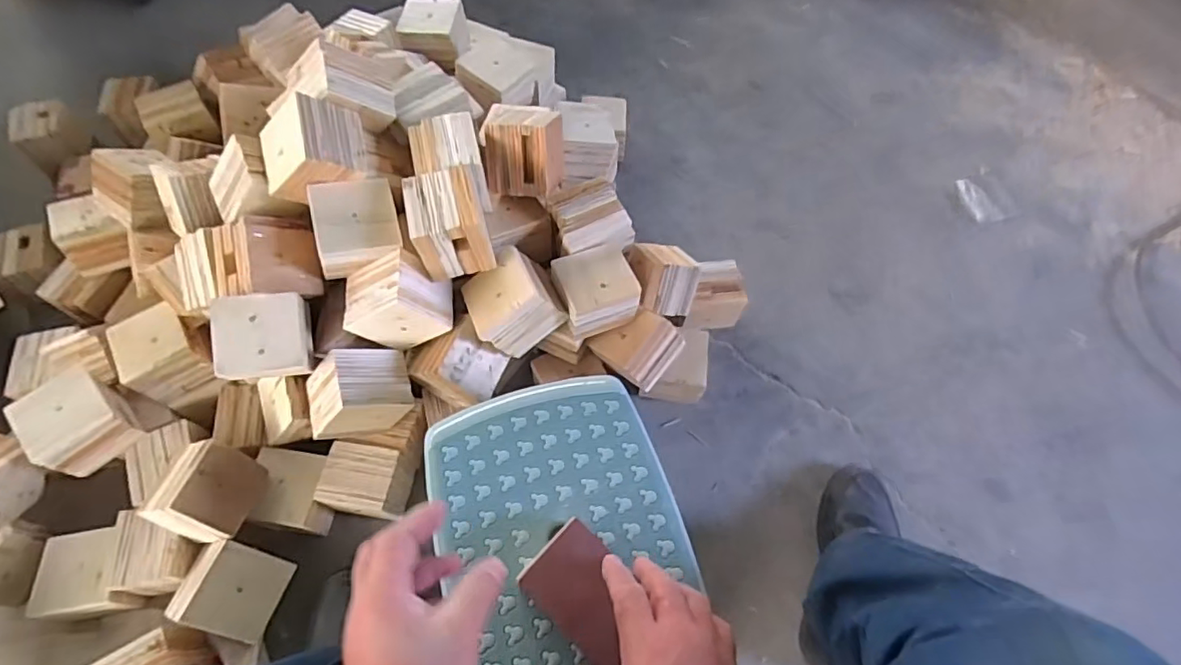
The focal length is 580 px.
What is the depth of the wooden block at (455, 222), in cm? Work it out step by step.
Endpoints: (435, 171), (460, 276)
True span ≈ 13.2 cm
Span in pixels = √((460 - 435)² + (276 - 171)²) = 108 px
Distance = focal length · true span / span in pixels = 580 · 13.2 / 108 = 70.9 cm
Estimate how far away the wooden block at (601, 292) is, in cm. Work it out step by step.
Endpoints: (585, 250), (612, 329)
True span ≈ 10.9 cm
Span in pixels = √((612 - 585)² + (329 - 250)²) = 83 px
Distance = focal length · true span / span in pixels = 580 · 10.9 / 83 = 76.2 cm
